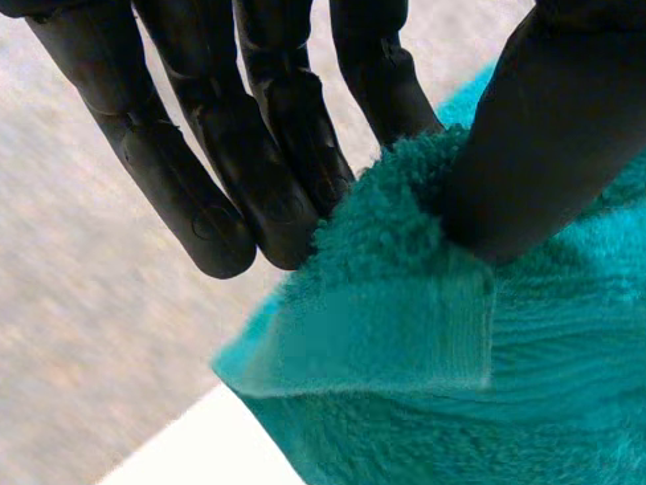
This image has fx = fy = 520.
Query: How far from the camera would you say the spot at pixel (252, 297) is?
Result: 0.735 metres
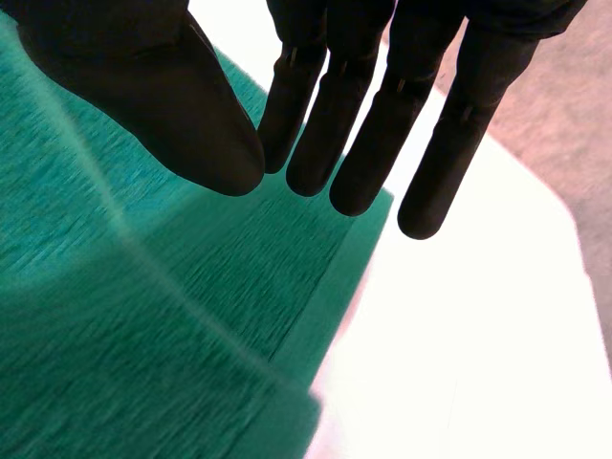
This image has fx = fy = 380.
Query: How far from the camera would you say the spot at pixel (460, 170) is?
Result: 0.118 metres
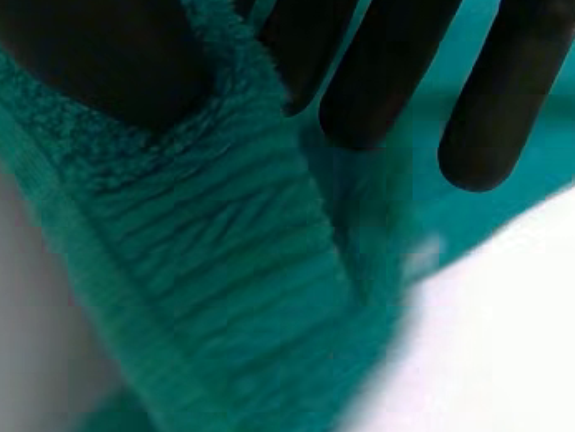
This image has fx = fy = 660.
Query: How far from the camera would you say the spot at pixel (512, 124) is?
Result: 0.121 metres
